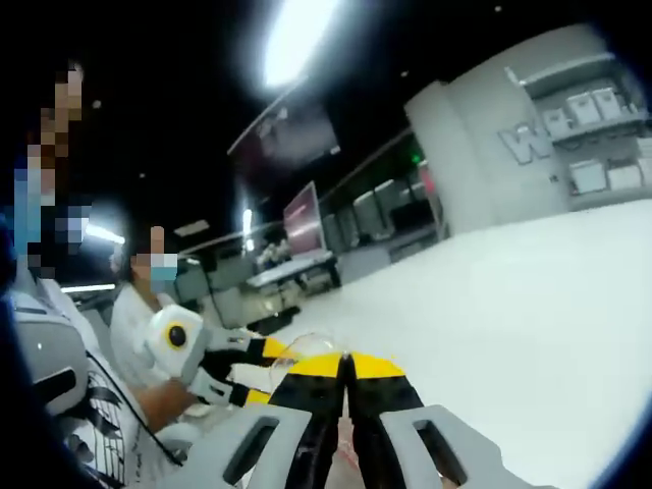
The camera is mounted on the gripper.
Between the spot at pixel (x=245, y=93) and the spot at pixel (x=451, y=266), the more distant from the lens is the spot at pixel (x=245, y=93).
Measured from the camera, the spot at pixel (x=478, y=189) sits behind the spot at pixel (x=307, y=177) by 159.9 centimetres.
The distance from the camera to the spot at pixel (x=513, y=317) comes out to 20.9 centimetres.
